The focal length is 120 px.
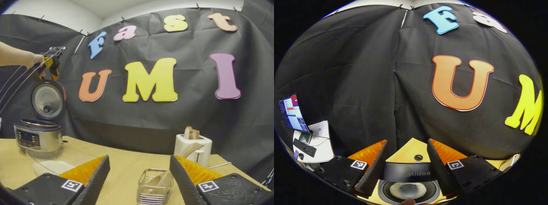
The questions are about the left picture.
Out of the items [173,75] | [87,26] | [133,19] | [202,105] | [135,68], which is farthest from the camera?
[87,26]

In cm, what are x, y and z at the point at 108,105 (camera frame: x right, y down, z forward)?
(-20.6, 1.7, 86.7)

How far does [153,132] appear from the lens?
0.691m

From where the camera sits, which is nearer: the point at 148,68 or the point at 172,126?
the point at 172,126

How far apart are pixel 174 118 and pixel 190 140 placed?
0.845ft

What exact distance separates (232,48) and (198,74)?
0.360 metres

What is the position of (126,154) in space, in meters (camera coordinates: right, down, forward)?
(-0.062, 0.340, 0.652)

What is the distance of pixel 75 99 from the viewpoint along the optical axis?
3.445 feet

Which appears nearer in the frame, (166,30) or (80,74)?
(166,30)

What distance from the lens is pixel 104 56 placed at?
1.036 m

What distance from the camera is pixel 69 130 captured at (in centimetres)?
100.6

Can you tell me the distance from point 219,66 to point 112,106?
2.478ft

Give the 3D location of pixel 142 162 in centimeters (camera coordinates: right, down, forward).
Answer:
(2.5, 33.1, 53.5)

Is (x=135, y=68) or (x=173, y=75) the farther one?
(x=135, y=68)

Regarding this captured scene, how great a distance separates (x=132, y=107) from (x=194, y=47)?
61.4 centimetres

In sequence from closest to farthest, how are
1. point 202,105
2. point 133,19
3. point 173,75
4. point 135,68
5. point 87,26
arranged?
point 202,105
point 173,75
point 135,68
point 133,19
point 87,26

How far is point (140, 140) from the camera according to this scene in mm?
718

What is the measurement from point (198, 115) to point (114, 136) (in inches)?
21.78

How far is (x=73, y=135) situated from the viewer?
3.195ft

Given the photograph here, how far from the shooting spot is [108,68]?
97.1cm

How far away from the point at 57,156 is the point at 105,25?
219.1cm

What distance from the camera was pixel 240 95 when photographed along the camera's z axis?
50.4 centimetres

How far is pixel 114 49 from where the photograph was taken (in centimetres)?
100.1
